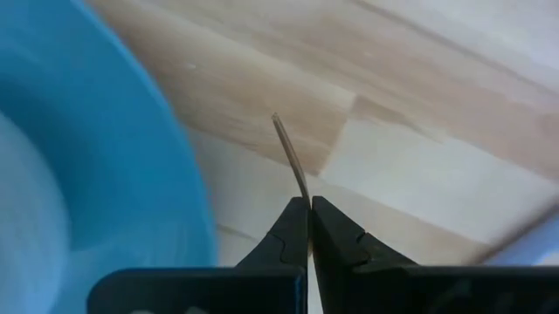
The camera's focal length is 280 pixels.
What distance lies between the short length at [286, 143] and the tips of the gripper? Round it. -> 4 centimeters
